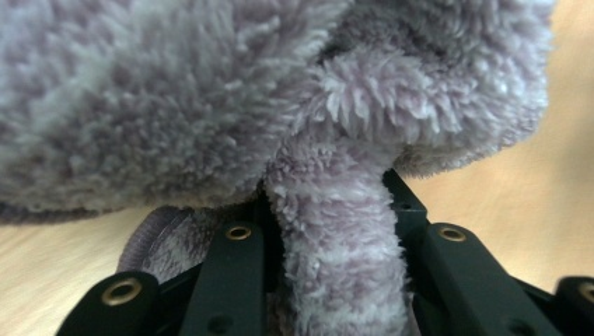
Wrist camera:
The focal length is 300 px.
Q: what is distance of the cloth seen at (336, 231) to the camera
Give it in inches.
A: That's 2.6 inches.
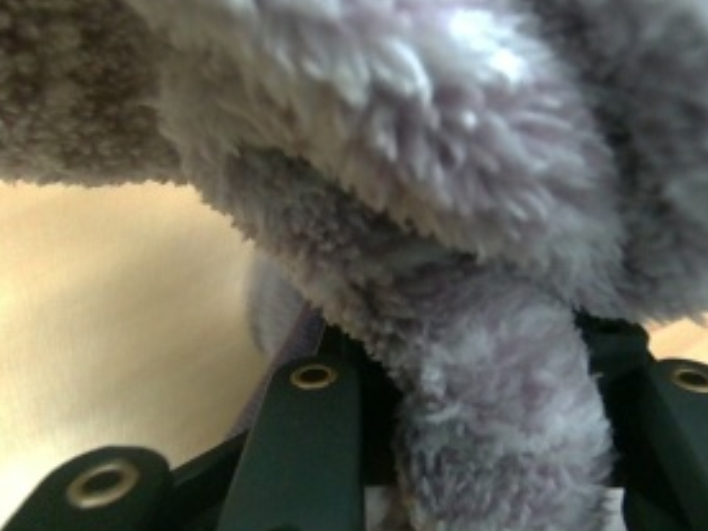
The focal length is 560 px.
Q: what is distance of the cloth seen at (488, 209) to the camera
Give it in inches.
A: That's 2.3 inches.
